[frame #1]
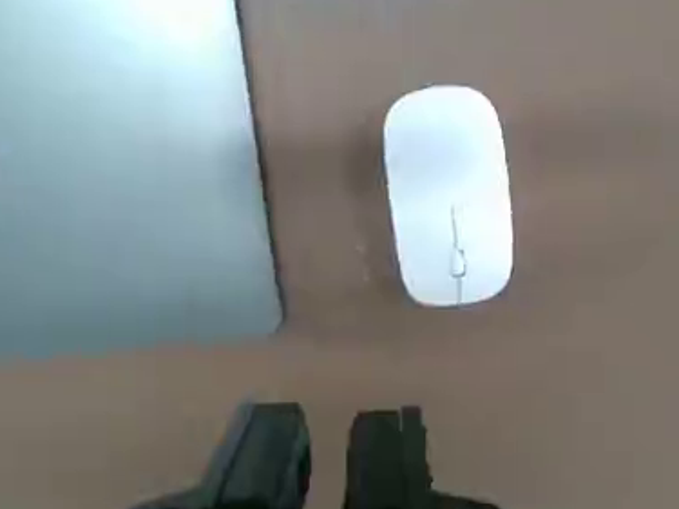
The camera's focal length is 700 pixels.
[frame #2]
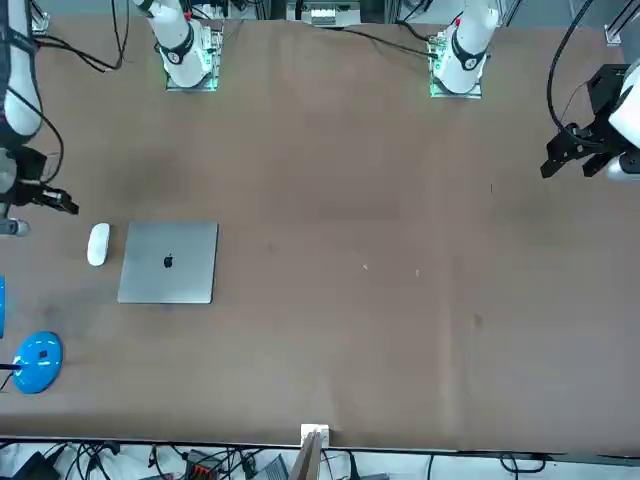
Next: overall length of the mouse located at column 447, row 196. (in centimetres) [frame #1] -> From one end to the other, the mouse located at column 447, row 196 is roughly 11.3 cm.
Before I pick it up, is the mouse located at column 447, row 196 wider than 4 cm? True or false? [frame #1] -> true
